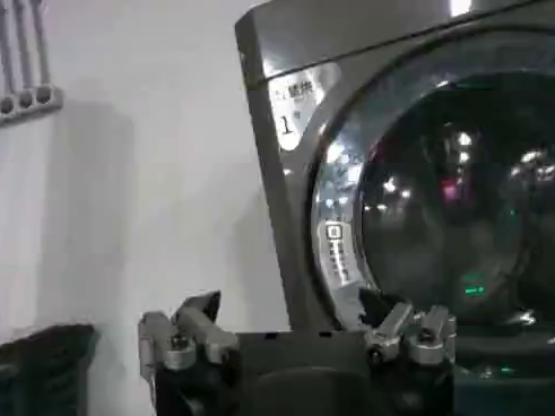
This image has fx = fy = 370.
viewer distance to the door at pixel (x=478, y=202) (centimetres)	59.3
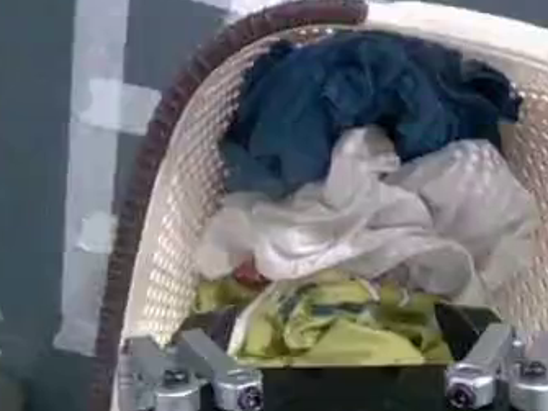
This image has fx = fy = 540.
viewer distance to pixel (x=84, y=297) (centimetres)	66.9
